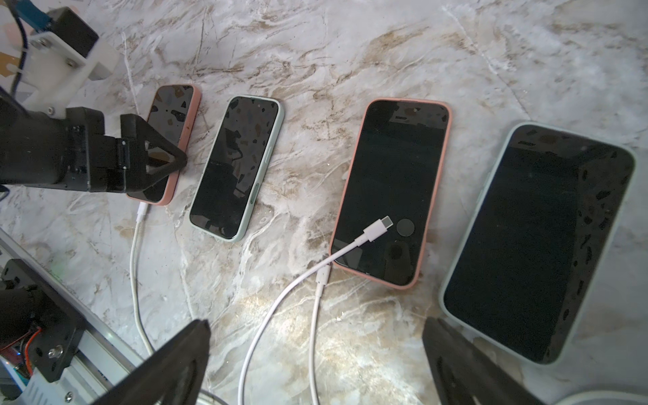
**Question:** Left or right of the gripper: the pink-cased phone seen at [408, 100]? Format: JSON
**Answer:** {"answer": "right"}

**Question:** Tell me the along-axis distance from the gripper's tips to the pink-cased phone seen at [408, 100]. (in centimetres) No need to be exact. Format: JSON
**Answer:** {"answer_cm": 16}

